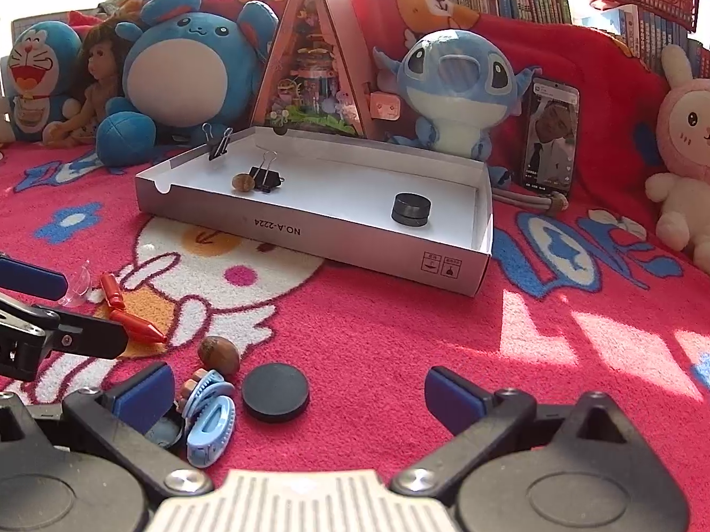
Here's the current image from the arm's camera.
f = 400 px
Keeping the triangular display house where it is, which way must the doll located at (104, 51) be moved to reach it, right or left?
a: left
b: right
b
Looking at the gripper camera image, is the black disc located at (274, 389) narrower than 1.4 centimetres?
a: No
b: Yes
a
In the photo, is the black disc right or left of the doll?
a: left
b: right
b
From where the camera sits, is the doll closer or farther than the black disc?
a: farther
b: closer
a
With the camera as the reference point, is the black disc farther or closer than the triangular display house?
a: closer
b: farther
a
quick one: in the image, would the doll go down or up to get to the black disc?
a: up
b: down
b
